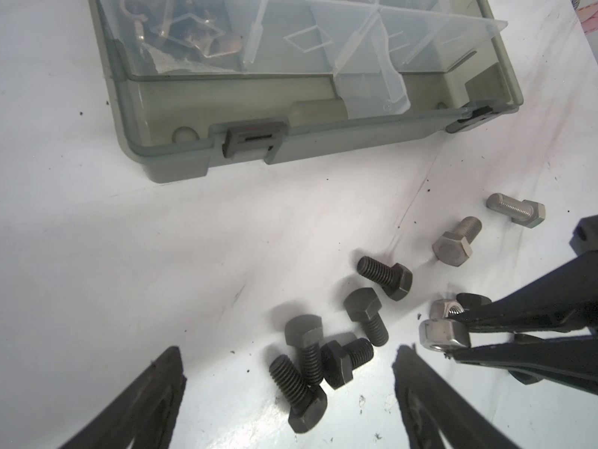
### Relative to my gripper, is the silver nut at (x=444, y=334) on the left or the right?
right

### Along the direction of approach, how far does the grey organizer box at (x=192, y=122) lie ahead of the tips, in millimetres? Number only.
104

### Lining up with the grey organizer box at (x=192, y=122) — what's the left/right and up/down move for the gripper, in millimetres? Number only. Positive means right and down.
[-58, -67]

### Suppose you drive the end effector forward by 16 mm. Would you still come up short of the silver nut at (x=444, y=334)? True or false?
True

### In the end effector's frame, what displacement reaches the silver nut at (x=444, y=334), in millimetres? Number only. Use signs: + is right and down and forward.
[88, 30, 36]

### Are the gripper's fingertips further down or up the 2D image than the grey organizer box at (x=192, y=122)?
Down

